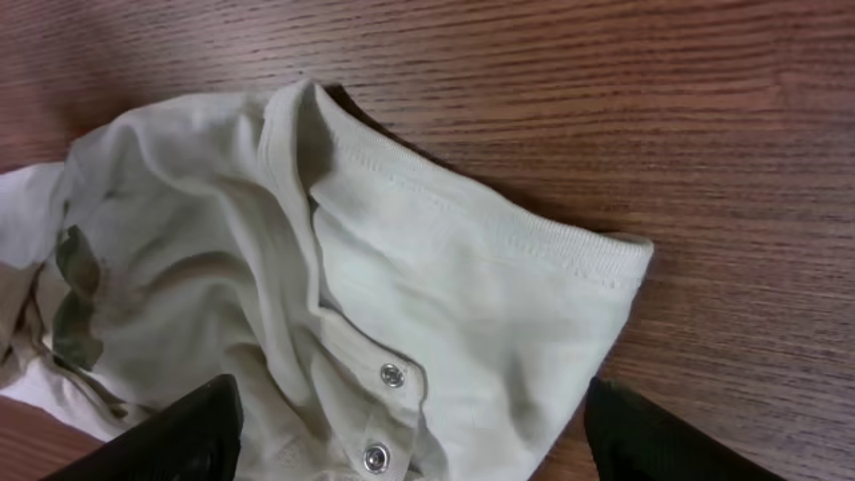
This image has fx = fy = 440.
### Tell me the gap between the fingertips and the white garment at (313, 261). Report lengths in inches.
Something like 3.3 in.

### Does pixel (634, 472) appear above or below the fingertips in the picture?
Pixel (634, 472) appears below the fingertips in the picture.

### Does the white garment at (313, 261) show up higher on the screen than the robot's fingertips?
Yes.

